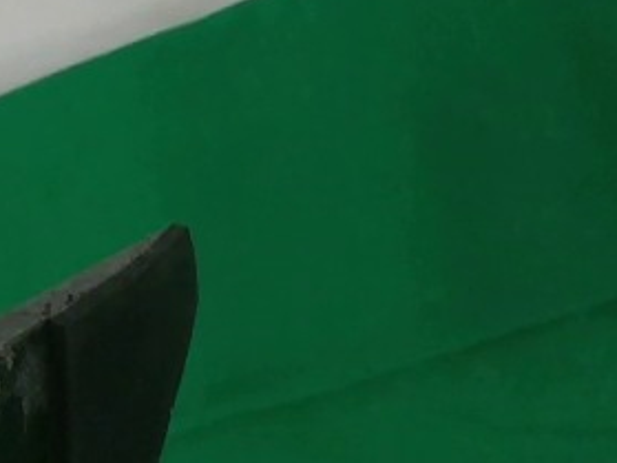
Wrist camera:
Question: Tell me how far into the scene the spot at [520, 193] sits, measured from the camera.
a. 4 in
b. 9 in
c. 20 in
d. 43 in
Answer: b

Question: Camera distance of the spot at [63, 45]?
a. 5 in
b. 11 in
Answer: b

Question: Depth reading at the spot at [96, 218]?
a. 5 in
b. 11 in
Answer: b

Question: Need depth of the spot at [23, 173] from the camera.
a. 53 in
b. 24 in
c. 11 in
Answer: c

